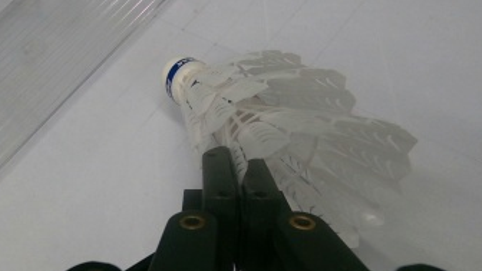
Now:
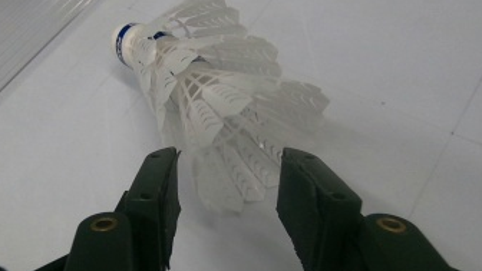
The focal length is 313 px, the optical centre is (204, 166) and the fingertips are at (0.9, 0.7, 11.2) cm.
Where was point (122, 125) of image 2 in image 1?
[170, 164]
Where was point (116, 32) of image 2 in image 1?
[170, 63]
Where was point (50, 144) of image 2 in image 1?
[98, 177]
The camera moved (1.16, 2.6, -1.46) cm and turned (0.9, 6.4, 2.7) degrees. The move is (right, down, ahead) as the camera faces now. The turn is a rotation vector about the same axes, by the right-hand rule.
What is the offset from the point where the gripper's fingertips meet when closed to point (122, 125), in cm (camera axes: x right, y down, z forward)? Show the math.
Same point in image 1: (170, 164)
Lens distortion: small
Without the rotation = (170, 164) rotated by (-0.9, -6.4, -2.7) degrees = (134, 171)
Shift in y = 171 - 125 = 46 px
Pixels from centre = 171 - 166 = 5 px
Depth = (focal length * move down - pixels from centre * move ahead) / shift = (313 * 2.6 - 5 * (-1.46)) / 46 = (813.8 - (-7.3)) / 46 = 821.1 / 46 = 17.9 cm
Right of the camera = (x - centre x) * depth / focal length = (122 - 204) * 17.9 / 313 = -4.7 cm
Down from the camera = (y - centre y) * depth / focal length = (125 - 166) * 17.9 / 313 = -2.3 cm
From the fingertips = (right, down, depth) - fingertips = (-4.7, -2.3, 17.9) - (0.9, 0.7, 11.2) = (-5.6, -3.0, 6.7) cm
Between the fingers? no
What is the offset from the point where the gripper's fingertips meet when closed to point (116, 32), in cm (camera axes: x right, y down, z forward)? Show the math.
Same point in image 1: (170, 63)
Lens distortion: small
Without the rotation = (170, 63) rotated by (-0.9, -6.4, -2.7) degrees = (129, 69)
Shift in y = 69 - 32 = 37 px
Pixels from centre = 69 - 166 = -97 px
Depth = (focal length * move down - pixels from centre * move ahead) / shift = (313 * 2.6 - (-97) * (-1.46)) / 37 = (813.8 - 141.62) / 37 = 672.18 / 37 = 18.2 cm
Right of the camera = (x - centre x) * depth / focal length = (116 - 204) * 18.2 / 313 = -5.1 cm
Down from the camera = (y - centre y) * depth / focal length = (32 - 166) * 18.2 / 313 = -7.8 cm
From the fingertips = (right, down, depth) - fingertips = (-5.1, -7.8, 18.2) - (0.9, 0.7, 11.2) = (-6.0, -8.5, 7.0) cm
Between the fingers? no
